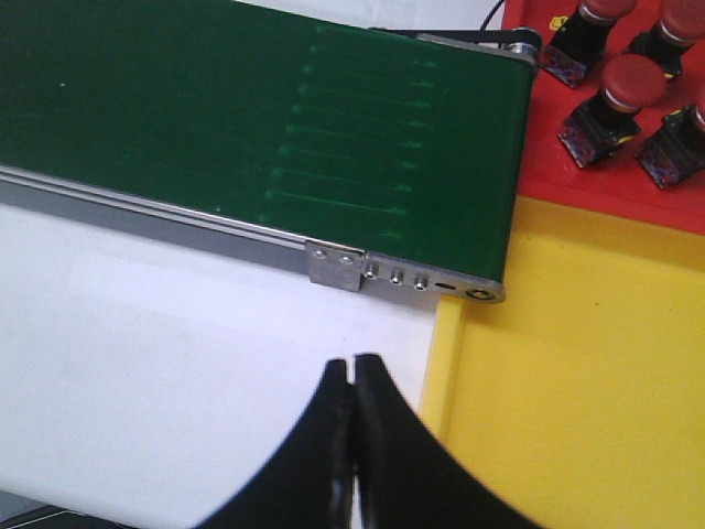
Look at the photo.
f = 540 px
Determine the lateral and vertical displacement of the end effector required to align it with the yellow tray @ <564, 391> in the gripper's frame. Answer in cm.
The alignment correction needed for the yellow tray @ <564, 391> in the gripper's own frame is 12.9 cm right and 12.9 cm down.
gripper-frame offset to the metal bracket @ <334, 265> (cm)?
It's 1.3 cm left, 4.8 cm down and 19.6 cm forward in the gripper's frame.
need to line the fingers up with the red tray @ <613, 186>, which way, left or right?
Right.
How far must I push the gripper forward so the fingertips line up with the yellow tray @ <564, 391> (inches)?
7.5 in from the fingertips.
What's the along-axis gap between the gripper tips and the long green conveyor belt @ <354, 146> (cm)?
The long green conveyor belt @ <354, 146>: 22.5 cm.
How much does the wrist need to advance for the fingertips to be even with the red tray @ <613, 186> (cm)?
28.6 cm or so.
